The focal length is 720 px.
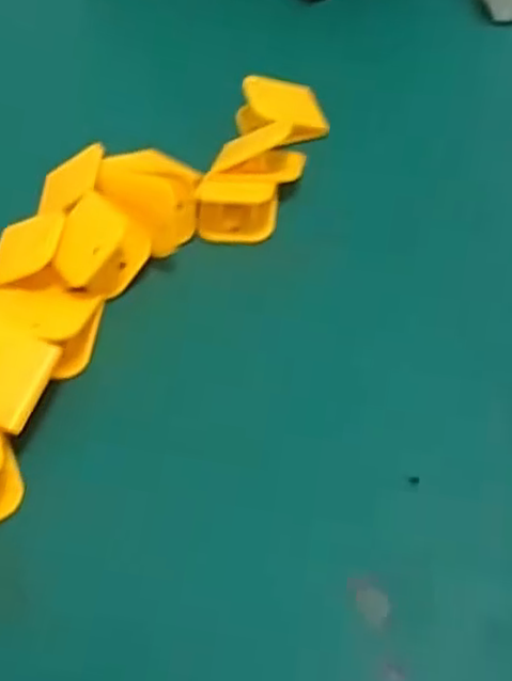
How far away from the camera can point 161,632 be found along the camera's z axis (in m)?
0.461

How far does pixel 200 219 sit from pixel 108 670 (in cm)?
27.7

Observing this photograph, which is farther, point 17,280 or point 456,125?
point 456,125

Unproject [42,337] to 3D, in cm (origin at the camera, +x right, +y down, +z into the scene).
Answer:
(-11.3, -0.2, 37.9)

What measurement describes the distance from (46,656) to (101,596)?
4.5 centimetres

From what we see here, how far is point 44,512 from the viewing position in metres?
0.445

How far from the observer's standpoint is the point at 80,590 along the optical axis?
0.446 metres

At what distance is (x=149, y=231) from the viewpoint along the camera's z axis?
41.9 centimetres

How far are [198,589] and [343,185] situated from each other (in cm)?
35.6

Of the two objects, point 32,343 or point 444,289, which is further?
point 444,289

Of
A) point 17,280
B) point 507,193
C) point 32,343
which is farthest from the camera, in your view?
point 507,193

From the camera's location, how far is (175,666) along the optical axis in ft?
1.499

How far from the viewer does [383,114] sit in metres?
0.617

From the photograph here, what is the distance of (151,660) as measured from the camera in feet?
1.484

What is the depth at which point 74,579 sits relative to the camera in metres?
0.446

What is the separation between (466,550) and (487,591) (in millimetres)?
32

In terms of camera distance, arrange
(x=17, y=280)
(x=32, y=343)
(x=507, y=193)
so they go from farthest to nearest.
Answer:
1. (x=507, y=193)
2. (x=17, y=280)
3. (x=32, y=343)

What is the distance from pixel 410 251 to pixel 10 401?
38.4 centimetres

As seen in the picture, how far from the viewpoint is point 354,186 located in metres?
0.632

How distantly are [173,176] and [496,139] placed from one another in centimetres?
29.6

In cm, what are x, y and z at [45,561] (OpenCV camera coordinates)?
(-12.6, 13.2, 43.7)

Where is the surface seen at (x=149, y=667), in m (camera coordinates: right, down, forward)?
(-0.065, 0.198, 0.451)
